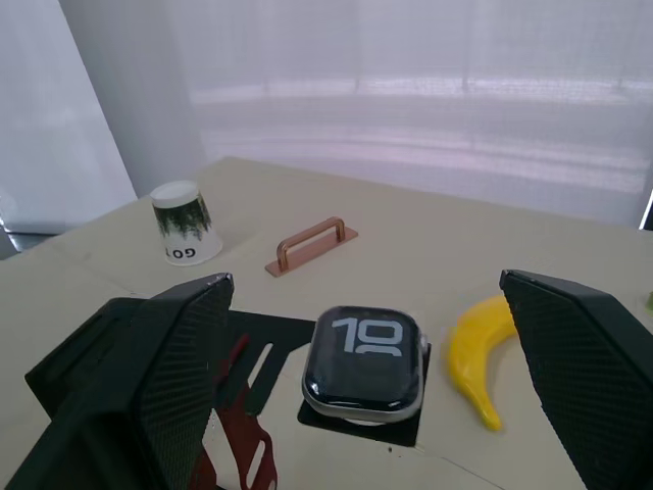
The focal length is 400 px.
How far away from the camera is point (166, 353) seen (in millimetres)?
65

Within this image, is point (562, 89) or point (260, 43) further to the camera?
point (260, 43)

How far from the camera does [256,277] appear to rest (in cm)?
49.0

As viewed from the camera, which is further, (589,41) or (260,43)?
(260,43)

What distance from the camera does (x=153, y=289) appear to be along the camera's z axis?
1.593 ft

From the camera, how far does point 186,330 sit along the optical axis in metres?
0.07

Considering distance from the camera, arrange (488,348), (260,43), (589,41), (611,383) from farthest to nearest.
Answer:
(260,43)
(589,41)
(488,348)
(611,383)

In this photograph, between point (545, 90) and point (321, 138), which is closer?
point (545, 90)

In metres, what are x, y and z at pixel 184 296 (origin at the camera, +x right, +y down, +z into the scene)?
(-0.028, 0.010, 0.078)

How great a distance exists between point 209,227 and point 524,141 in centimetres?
50.9

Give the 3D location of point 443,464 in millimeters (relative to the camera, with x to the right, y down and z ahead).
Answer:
(77, 148, 271)

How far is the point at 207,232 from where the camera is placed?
1.732ft

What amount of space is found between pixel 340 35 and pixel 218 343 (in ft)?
2.51

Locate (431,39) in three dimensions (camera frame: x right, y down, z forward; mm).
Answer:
(166, -335, 653)

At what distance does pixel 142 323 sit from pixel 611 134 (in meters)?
0.70

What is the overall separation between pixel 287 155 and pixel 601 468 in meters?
0.94

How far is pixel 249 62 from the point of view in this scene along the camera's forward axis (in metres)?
0.88

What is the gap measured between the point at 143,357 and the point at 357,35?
2.521ft

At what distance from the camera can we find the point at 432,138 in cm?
73.5

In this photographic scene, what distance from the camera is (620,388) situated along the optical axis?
63 millimetres

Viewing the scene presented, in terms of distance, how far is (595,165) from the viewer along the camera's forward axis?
61.1 centimetres

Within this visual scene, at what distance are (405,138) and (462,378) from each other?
55.1 cm

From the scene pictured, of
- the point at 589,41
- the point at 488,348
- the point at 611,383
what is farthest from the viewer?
the point at 589,41
